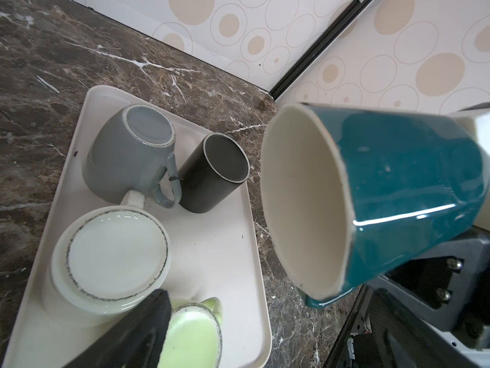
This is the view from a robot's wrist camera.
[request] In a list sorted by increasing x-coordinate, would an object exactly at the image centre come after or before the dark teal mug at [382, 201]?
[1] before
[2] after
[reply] 1
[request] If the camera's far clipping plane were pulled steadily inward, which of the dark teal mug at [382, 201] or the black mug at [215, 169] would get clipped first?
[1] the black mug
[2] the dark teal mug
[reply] 1
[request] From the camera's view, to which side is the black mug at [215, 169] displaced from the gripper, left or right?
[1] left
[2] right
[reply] 1
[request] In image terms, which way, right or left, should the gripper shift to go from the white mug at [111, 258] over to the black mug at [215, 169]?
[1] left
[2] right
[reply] 2
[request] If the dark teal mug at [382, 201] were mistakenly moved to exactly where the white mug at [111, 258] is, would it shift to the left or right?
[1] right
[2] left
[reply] 2
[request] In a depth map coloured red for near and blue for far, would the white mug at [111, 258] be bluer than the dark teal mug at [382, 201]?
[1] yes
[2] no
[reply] 1
